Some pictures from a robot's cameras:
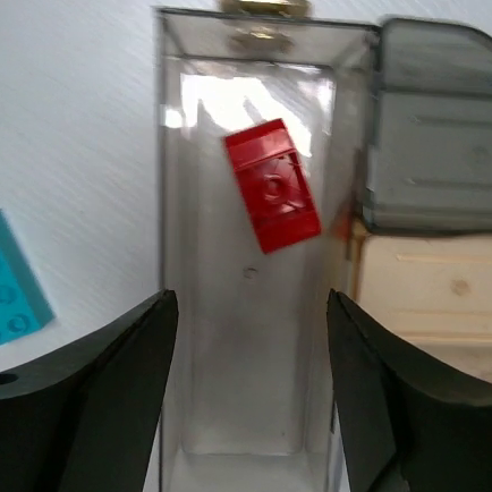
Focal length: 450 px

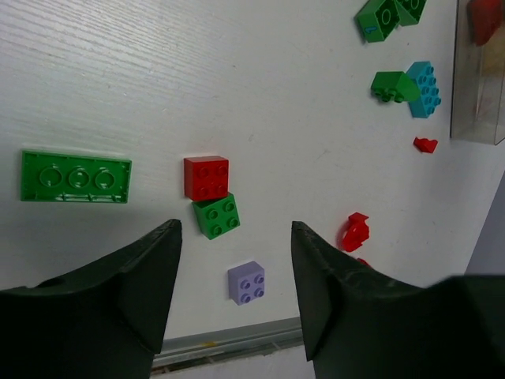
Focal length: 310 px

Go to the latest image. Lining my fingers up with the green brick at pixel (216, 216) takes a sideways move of 2.0cm to the left.
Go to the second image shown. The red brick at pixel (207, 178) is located 10.0cm from the end effector's fingertips.
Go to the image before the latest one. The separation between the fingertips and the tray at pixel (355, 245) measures 5.3cm.
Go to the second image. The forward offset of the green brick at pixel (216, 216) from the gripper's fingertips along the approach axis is 6.6cm.
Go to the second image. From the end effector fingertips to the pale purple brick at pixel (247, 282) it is 16.2cm.
